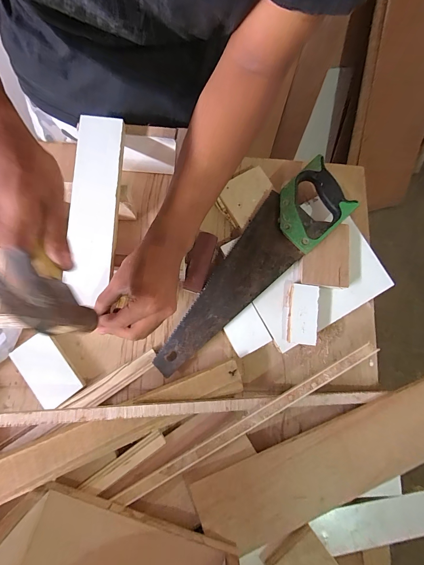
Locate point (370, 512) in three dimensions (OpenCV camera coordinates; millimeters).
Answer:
(263, 381, 463)

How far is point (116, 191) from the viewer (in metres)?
0.39

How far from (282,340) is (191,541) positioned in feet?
1.01

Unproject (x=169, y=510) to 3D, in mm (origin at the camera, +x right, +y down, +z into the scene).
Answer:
(-64, 345, 423)

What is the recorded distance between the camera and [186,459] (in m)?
0.42

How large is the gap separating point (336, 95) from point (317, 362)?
1159 millimetres

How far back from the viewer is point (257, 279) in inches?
18.16

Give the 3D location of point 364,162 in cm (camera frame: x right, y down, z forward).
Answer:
(65.7, -51.9, 120.9)

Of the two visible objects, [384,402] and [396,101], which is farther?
[396,101]

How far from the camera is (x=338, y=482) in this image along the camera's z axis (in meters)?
0.43

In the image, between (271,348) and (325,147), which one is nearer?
(271,348)

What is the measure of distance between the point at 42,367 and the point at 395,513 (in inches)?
24.79

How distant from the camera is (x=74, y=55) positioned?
0.37m

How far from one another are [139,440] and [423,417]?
470 mm

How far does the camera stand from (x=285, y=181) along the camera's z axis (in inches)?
21.27

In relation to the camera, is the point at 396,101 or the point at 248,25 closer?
the point at 248,25

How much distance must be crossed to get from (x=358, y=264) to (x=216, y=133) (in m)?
0.33

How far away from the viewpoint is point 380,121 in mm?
1122

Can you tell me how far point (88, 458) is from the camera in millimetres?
391

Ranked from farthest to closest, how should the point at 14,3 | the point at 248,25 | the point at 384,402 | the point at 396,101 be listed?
the point at 396,101
the point at 384,402
the point at 14,3
the point at 248,25

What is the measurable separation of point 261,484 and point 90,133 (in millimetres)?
572

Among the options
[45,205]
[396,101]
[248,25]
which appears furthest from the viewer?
[396,101]

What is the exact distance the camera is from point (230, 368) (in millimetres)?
440
